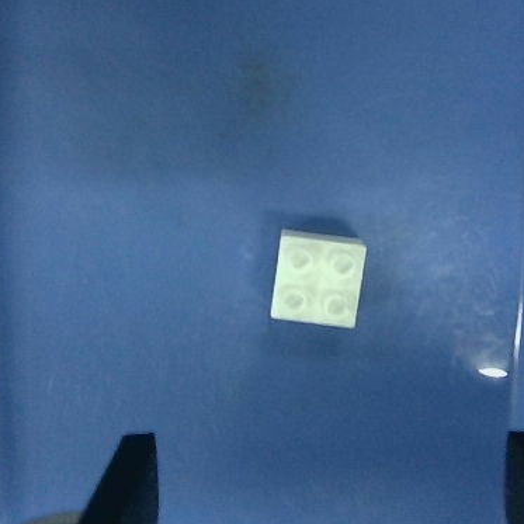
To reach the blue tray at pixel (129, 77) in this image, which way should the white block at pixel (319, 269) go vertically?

up

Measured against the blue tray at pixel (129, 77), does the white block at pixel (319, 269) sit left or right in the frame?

right

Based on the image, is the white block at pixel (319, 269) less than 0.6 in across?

no

